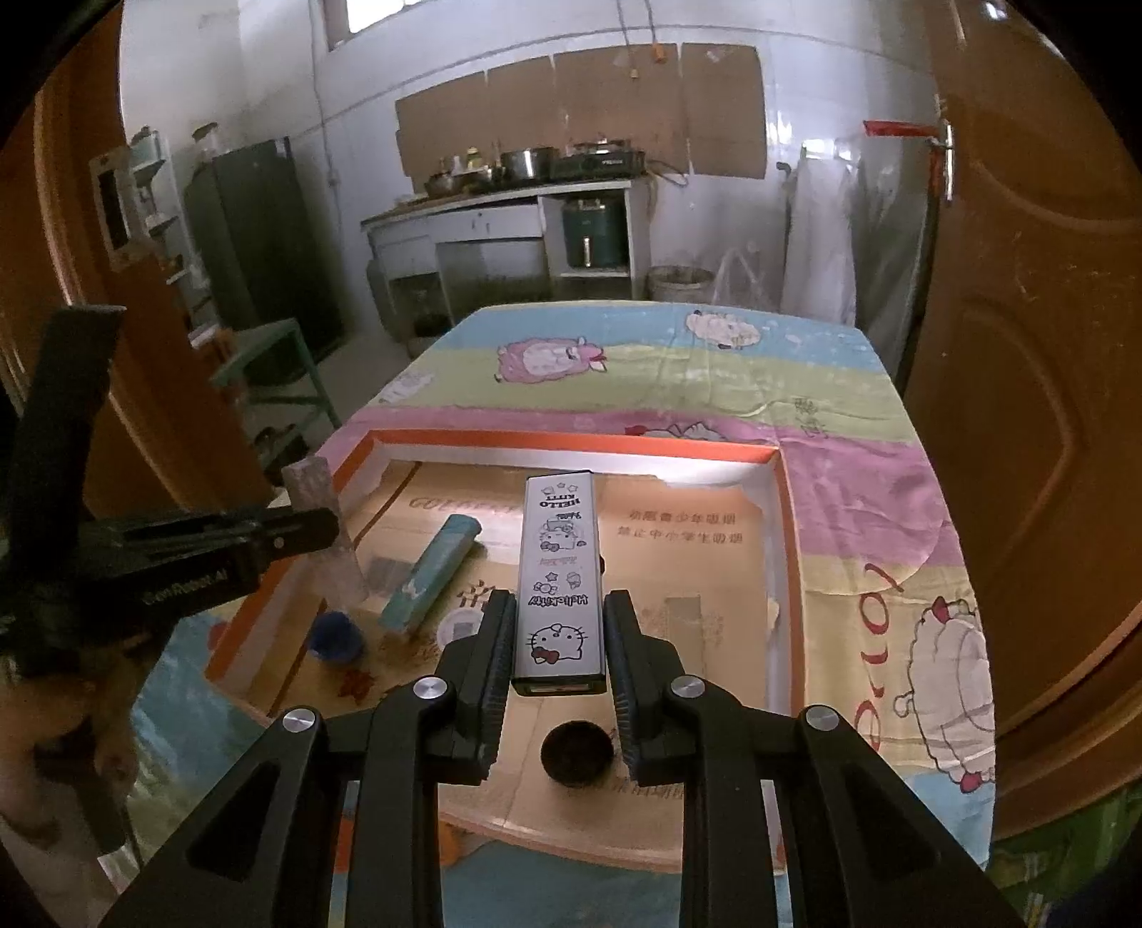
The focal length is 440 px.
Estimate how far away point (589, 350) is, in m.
0.444
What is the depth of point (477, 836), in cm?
14.2
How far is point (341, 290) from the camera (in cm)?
242.6
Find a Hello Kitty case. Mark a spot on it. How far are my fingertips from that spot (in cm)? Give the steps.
Where the fingertips would meet: at (566, 610), depth ≈ 12.9 cm
Hello Kitty case: at (561, 584), depth ≈ 12.4 cm
Ahead = object depth − fingertip depth = 12.4 − 12.9 = -0.5 cm
Right of the fingertips ≈ -0.2 cm
Down from the fingertips ≈ -0.9 cm
Total distance = √(ahead² + right² + down²) = √((-0.5)² + (-0.2)² + (-0.9)²) = 1.0 cm
